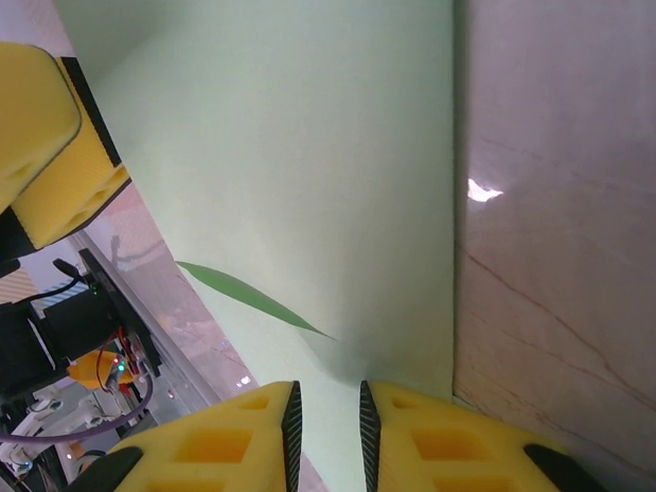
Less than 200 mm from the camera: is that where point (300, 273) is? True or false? True.
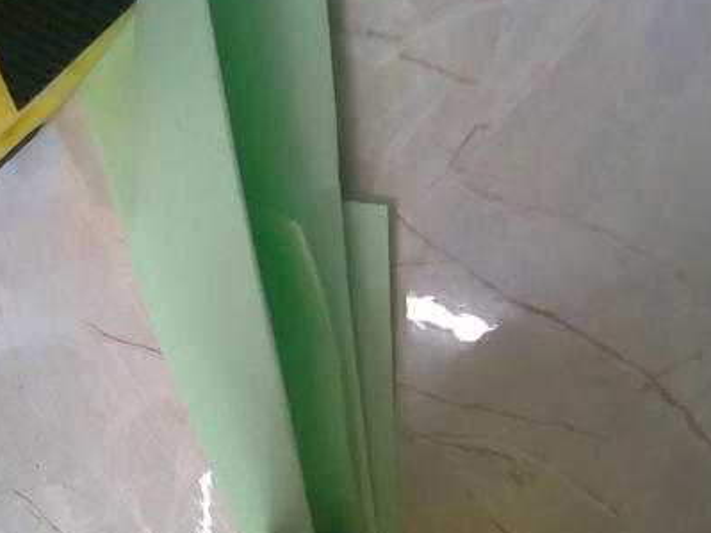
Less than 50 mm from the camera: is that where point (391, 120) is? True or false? False.
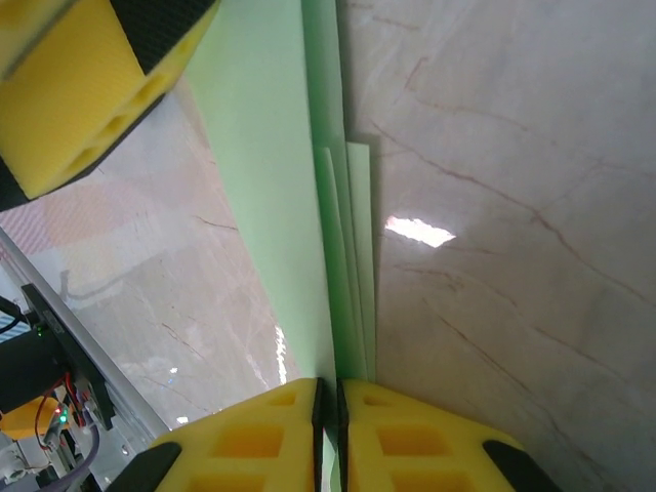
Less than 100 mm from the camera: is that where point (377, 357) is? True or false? True.
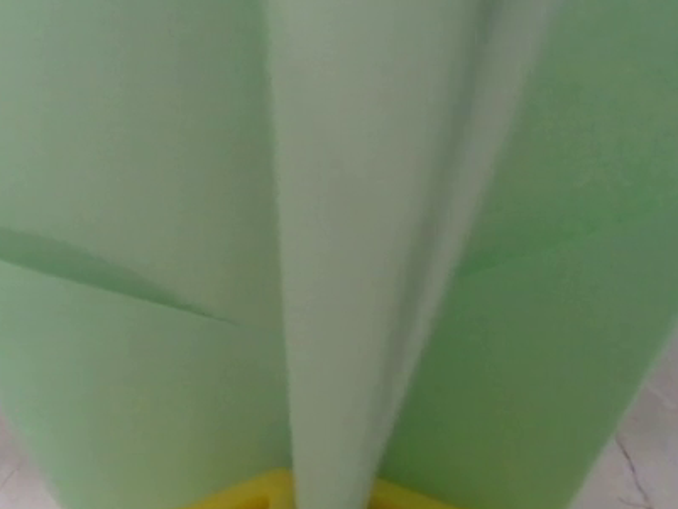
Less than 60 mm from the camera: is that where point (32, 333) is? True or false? False.
